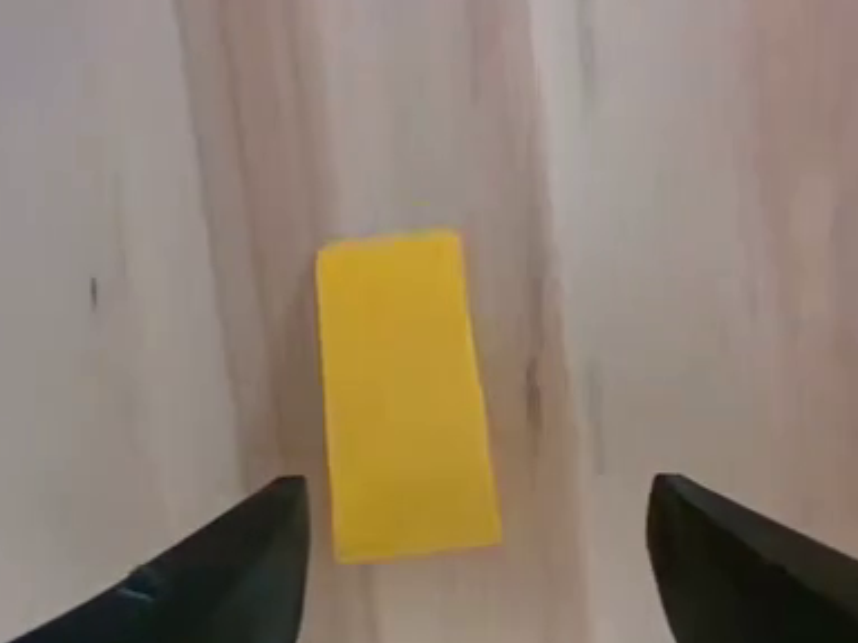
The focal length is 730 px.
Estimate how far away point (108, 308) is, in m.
0.157
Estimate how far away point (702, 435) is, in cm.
15.1
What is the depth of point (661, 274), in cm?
15.1
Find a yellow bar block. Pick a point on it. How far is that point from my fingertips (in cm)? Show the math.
Where the fingertips would meet: pixel (496, 513), depth: about 10.9 cm
Yellow bar block: pixel (404, 395), depth: about 13.6 cm
Ahead = object depth - fingertip depth = 13.6 - 10.9 = 2.7 cm
Right of the fingertips: about -1.4 cm
Down from the fingertips: about -1.7 cm
Straight-line distance = sqrt(ahead^2 + right^2 + down^2) = sqrt(2.7^2 + (-1.4)^2 + (-1.7)^2) = 3.5 cm
